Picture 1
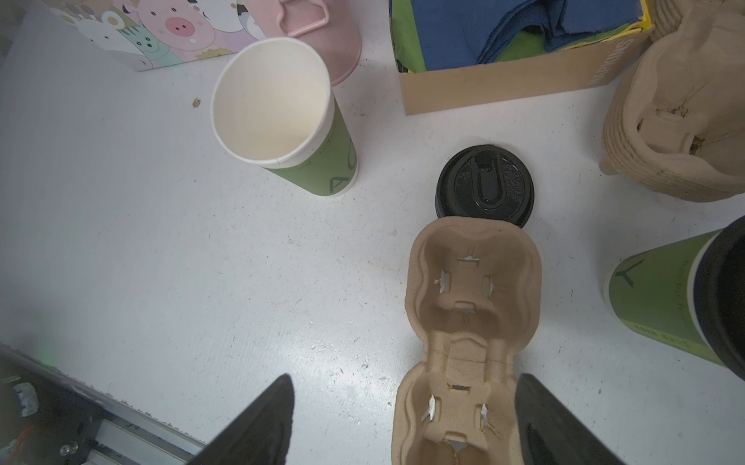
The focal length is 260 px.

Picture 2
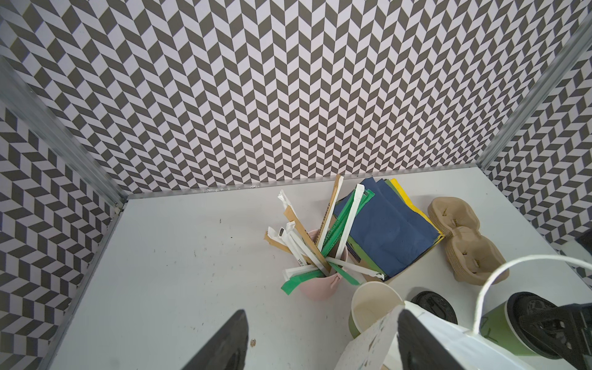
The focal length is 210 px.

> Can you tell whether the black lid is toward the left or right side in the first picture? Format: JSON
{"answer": "right"}
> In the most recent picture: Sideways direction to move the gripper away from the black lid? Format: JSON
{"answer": "left"}
